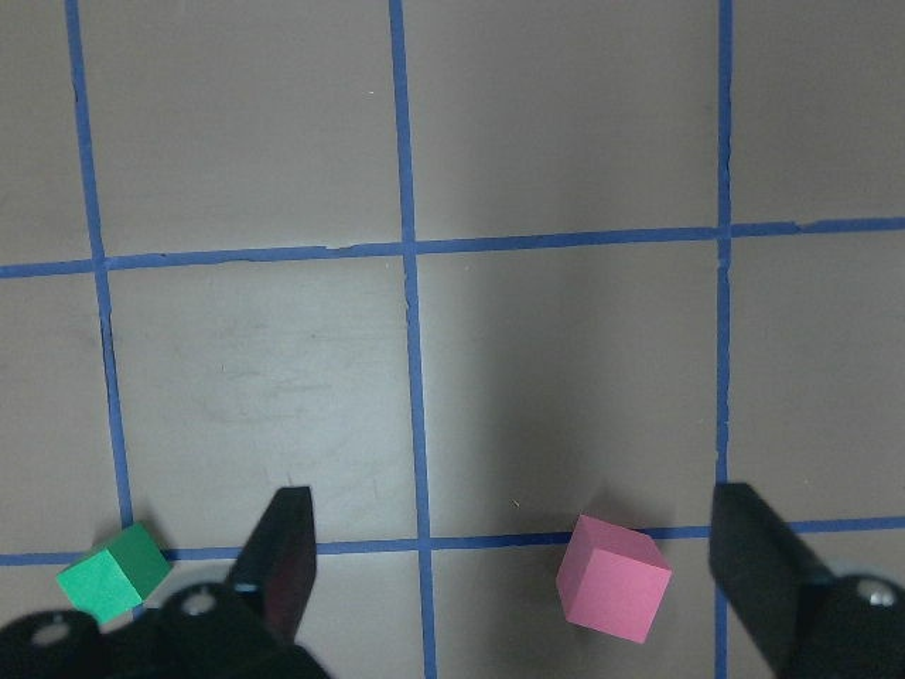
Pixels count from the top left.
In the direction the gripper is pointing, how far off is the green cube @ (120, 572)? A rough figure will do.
0.29m
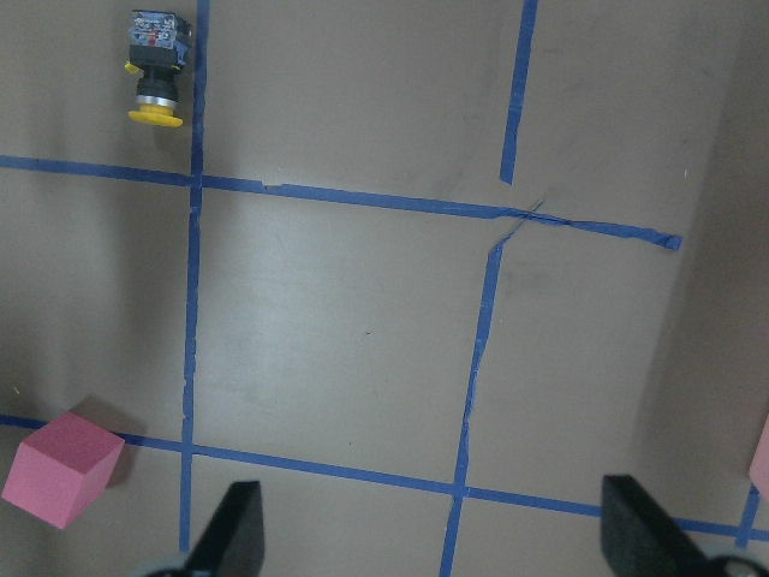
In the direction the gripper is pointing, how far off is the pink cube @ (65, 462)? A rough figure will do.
0.28m
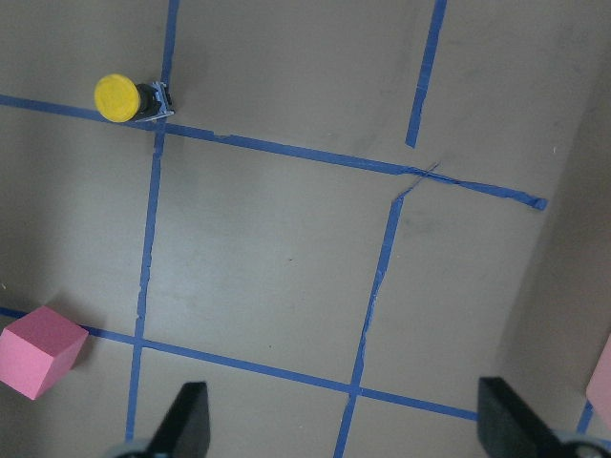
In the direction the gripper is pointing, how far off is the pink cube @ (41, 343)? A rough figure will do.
0.27m
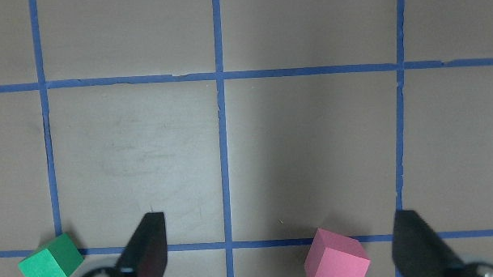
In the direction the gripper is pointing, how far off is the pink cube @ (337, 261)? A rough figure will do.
0.28m
